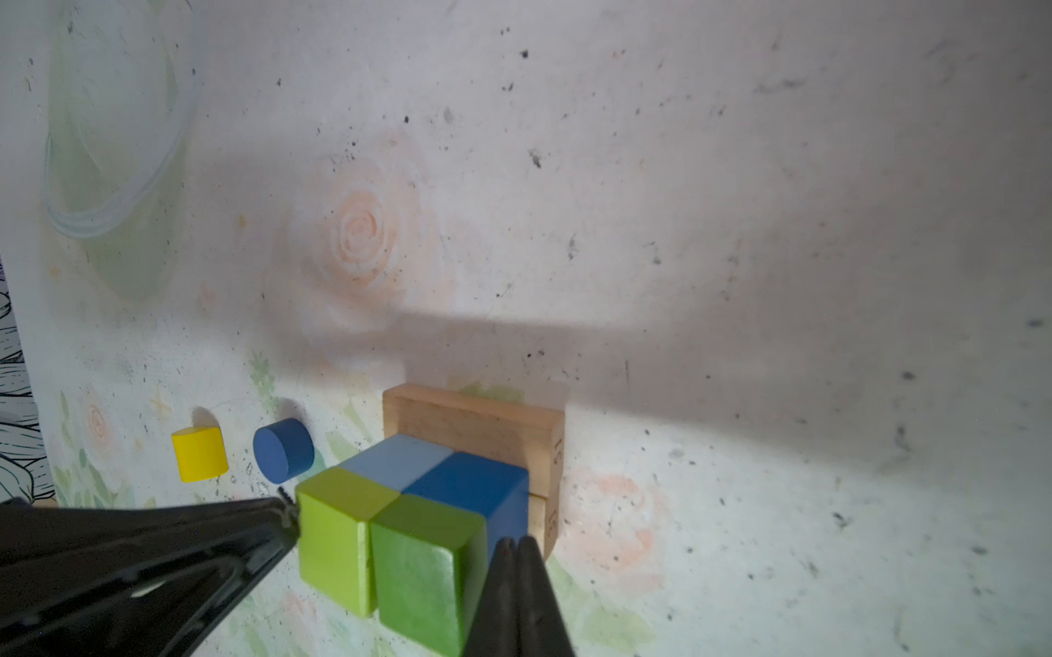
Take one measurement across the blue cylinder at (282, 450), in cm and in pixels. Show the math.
Physical size ≈ 3.1 cm
Opposite edges: (256, 461), (311, 440)
Size in the image = √((311 - 256)² + (461 - 440)²) = 59 px
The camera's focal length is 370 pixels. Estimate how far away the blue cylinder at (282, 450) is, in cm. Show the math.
Depth = focal length · physical size / size in the image = 370 · 3.1 / 59 = 19.4 cm
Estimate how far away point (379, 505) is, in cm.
10.5
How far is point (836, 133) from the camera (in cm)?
9.0
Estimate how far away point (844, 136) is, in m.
0.090
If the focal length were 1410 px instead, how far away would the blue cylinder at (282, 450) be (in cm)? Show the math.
Depth = focal length · physical size / size in the image = 1410 · 3.1 / 59 = 74.1 cm
